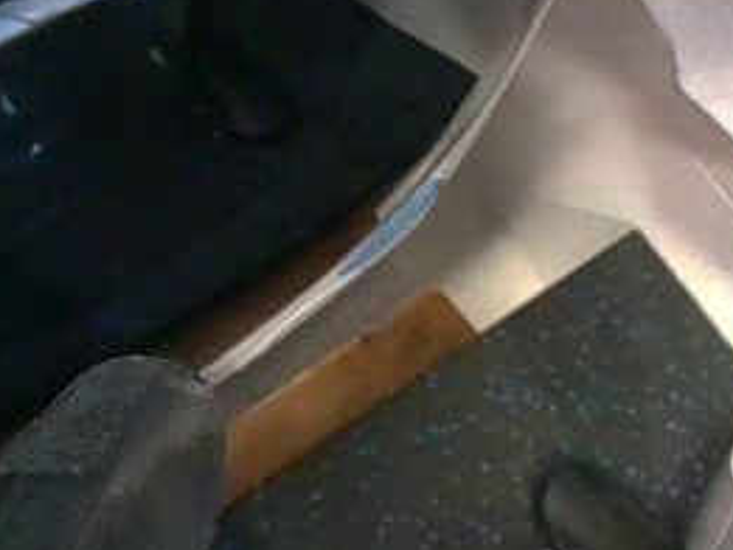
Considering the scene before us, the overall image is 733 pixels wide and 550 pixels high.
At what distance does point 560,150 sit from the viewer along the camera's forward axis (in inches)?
33.10

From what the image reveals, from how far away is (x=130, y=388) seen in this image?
0.298 feet

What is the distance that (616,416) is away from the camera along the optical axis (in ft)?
2.558

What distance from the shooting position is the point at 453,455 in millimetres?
748

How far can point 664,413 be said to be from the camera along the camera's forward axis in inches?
31.05

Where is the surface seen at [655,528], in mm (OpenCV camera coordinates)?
(188, 166, 724)

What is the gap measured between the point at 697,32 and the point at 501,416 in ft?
1.130

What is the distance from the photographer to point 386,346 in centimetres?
84.2

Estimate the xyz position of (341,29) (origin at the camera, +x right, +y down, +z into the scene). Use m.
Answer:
(-0.013, -0.134, 0.628)

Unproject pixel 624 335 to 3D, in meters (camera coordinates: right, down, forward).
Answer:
(0.186, 0.043, 0.808)

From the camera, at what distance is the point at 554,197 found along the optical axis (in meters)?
0.879

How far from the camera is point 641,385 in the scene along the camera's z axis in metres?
0.793

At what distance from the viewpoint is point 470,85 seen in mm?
604
